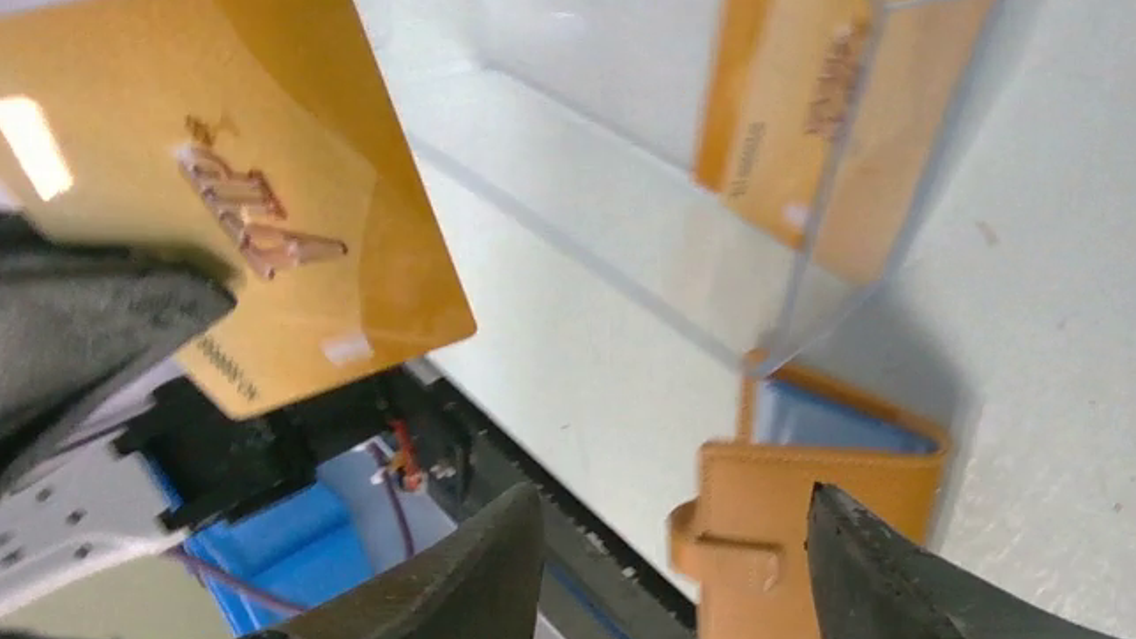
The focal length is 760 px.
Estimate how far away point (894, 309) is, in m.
0.228
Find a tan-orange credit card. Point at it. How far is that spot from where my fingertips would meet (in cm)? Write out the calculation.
Where the fingertips would meet: at (674, 495), depth ≈ 14.9 cm
Tan-orange credit card: at (174, 113), depth ≈ 10.9 cm
Ahead = object depth - fingertip depth = 10.9 - 14.9 = -4.0 cm
Right of the fingertips ≈ -7.3 cm
Down from the fingertips ≈ -6.0 cm
Straight-line distance = √(ahead² + right² + down²) = √((-4.0)² + (-7.3)² + (-6.0)²) = 10.3 cm
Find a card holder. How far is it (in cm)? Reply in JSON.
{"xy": [804, 426], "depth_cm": 26.6}
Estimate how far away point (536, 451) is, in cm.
42.1
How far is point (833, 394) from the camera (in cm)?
25.9
